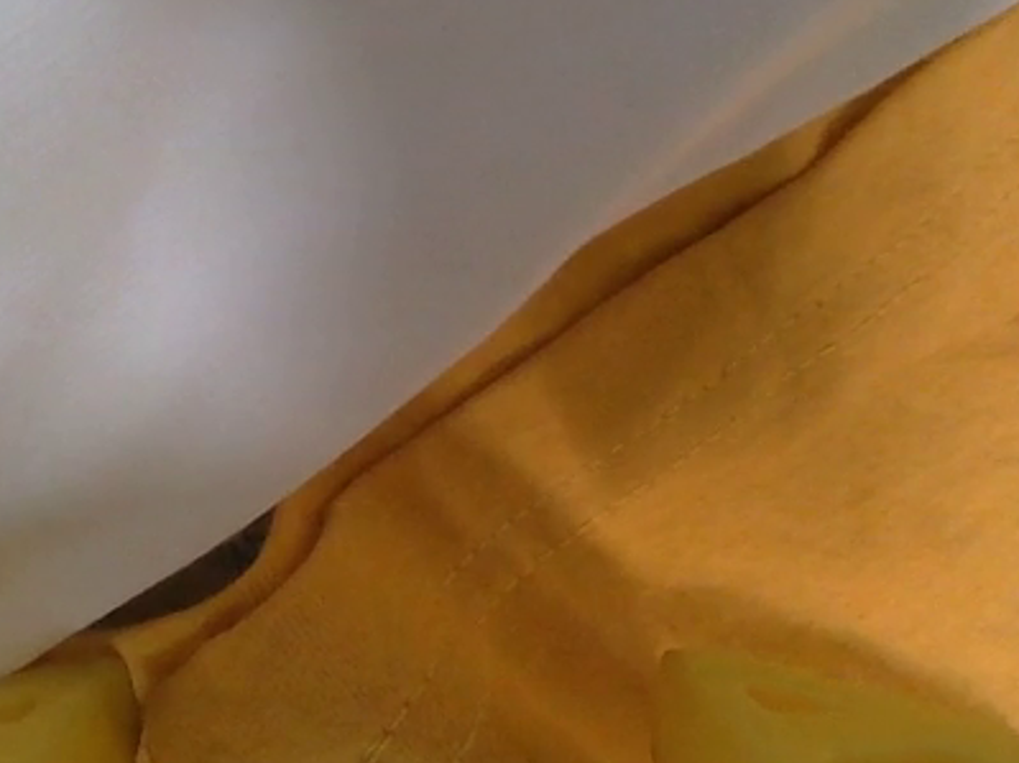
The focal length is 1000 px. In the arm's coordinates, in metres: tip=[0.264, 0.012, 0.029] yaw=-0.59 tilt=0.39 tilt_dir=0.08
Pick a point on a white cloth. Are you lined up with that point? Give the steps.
White cloth: at (302, 100)
Spot straight below the gripper: (391, 690)
Error right in the image ≈ -0.009 m
Error up in the image ≈ 0.054 m
Image right, in the arm's axes = (cos(yaw), sin(yaw)) = (cos(-0.59), sin(-0.59)) = (0.831, -0.556)
Image up, in the arm's axes = (-sin(yaw), cos(yaw)) = (0.556, 0.831)
Move = error right × image right + error up × image up = -0.009 × (0.831, -0.556) + 0.054 × (0.556, 0.831) = (0.023, 0.050) m
Target = tip + move = (0.264, 0.012) + (0.023, 0.050) = (0.287, 0.062) m
Length of the move = √(0.023² + 0.050²) = 0.055 m
Lined up (within 0.02 m)? 0.055 ≥ 0.02, so no
